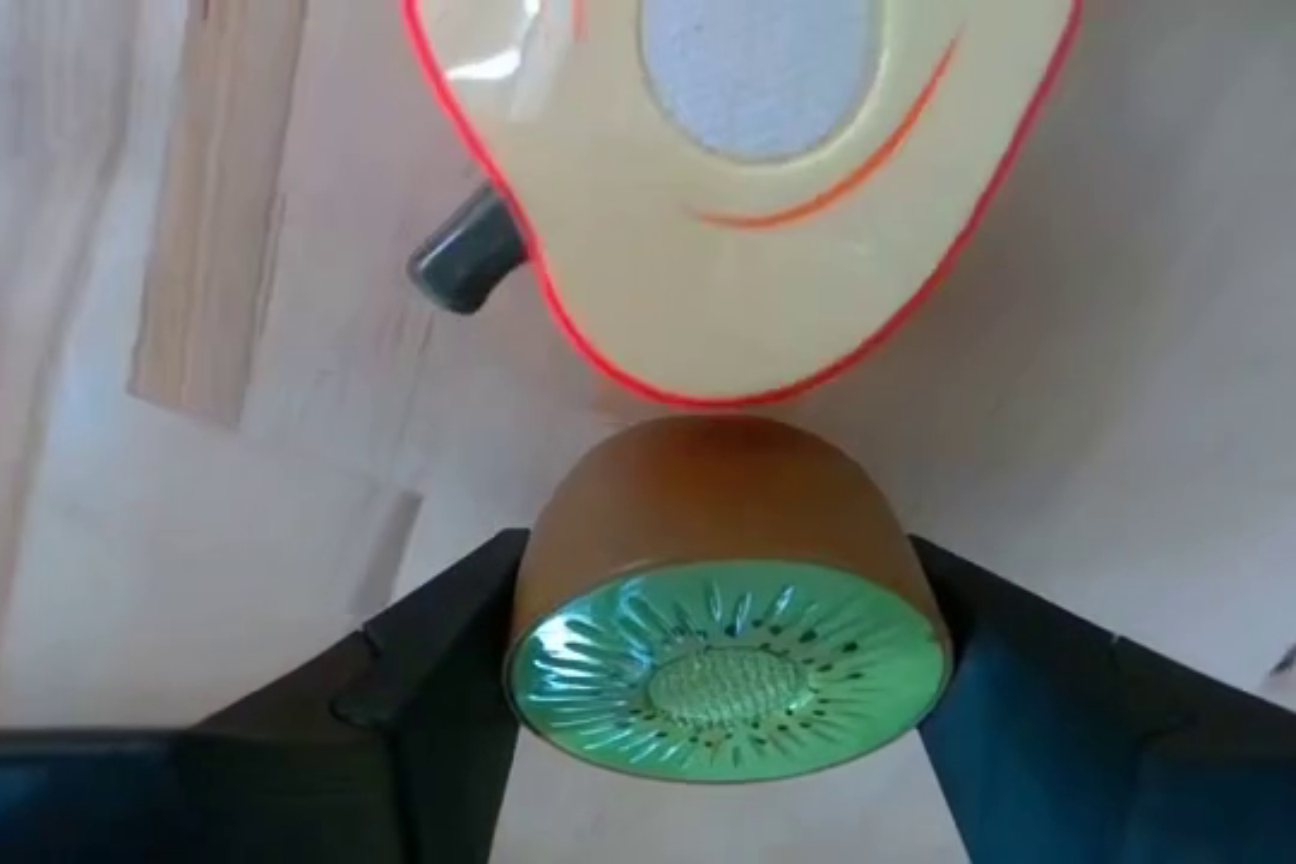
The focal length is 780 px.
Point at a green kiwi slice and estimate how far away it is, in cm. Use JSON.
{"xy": [728, 670], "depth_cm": 8.2}
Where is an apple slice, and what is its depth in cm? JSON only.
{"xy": [742, 205], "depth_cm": 6.8}
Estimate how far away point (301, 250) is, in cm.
10.1
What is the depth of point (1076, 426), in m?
0.108
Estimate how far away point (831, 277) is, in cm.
7.1
